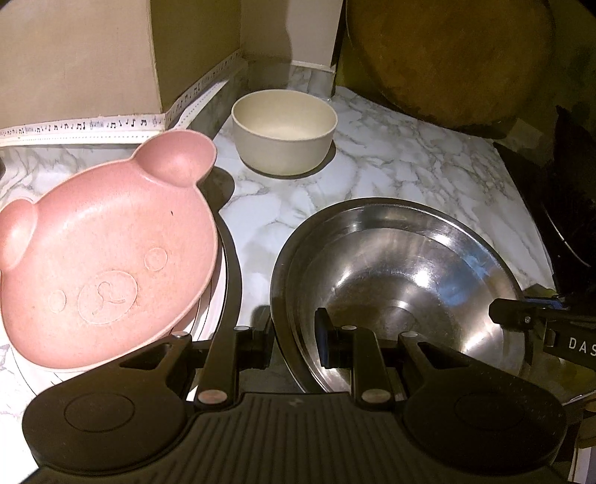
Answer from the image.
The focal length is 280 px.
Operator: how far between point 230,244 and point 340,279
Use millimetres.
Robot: 99 millimeters
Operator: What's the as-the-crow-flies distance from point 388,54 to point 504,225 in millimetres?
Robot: 306 millimeters
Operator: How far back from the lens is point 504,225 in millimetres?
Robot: 310 millimeters
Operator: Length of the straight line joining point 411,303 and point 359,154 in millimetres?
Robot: 209 millimeters
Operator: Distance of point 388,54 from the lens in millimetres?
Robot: 337 millimeters
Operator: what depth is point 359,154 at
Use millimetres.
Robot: 338 millimeters
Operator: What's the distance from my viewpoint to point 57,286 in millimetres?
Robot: 163 millimeters
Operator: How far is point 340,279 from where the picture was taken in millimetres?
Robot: 204 millimeters
